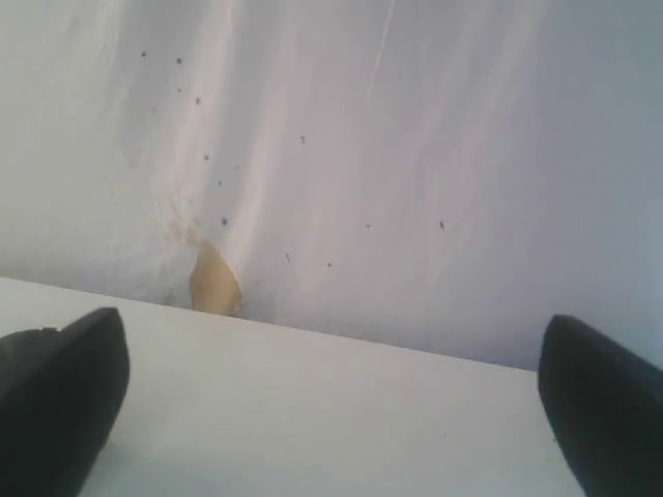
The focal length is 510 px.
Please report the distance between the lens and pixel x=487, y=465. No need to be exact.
~49 centimetres
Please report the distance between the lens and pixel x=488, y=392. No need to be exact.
~59 centimetres
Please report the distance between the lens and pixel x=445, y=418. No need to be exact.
~55 centimetres
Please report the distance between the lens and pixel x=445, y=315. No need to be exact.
~66 centimetres
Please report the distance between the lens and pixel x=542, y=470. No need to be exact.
~47 centimetres
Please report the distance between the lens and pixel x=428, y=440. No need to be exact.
~52 centimetres
